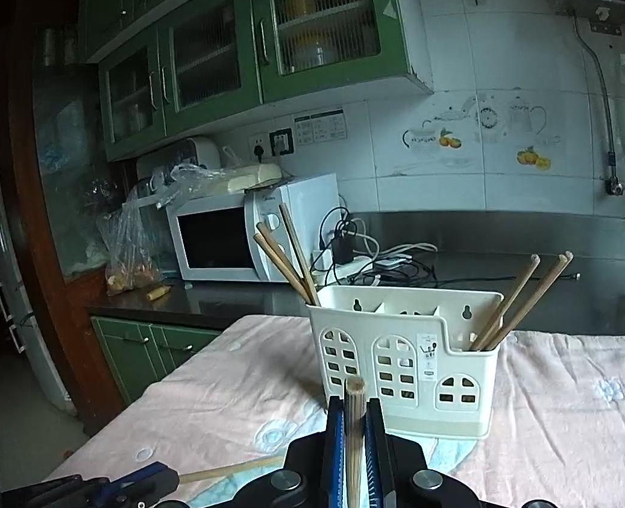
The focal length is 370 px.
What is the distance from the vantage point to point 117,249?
1197 millimetres

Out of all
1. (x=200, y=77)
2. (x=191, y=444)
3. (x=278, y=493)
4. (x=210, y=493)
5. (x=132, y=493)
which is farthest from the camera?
(x=200, y=77)

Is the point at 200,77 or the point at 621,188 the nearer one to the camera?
the point at 621,188

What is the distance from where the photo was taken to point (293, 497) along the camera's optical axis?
0.213 ft

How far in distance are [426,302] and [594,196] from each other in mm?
844

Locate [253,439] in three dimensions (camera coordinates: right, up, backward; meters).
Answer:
(-0.073, -0.210, -0.388)

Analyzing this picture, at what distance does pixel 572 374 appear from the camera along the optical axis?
38.1 cm

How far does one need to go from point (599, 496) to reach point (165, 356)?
1049mm

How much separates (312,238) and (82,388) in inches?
39.84

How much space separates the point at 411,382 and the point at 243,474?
7.84 inches

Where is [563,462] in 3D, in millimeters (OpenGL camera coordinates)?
(243, -194, -255)

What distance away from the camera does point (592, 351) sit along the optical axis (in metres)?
0.416

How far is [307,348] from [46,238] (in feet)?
3.442

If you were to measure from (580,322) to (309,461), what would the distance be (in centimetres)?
66.0

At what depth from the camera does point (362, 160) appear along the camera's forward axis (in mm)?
1135

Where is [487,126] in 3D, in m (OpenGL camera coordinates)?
(0.483, 0.382, -0.934)

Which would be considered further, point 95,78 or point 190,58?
point 95,78

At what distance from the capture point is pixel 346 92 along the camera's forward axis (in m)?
0.889

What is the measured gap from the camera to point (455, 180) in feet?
3.354

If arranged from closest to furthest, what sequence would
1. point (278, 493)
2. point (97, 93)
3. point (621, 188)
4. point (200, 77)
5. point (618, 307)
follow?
point (278, 493)
point (618, 307)
point (621, 188)
point (200, 77)
point (97, 93)

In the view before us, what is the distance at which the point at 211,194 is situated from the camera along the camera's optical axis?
1.003m

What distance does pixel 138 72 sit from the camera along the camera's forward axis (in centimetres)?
109.6

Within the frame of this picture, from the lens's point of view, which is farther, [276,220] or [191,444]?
[276,220]
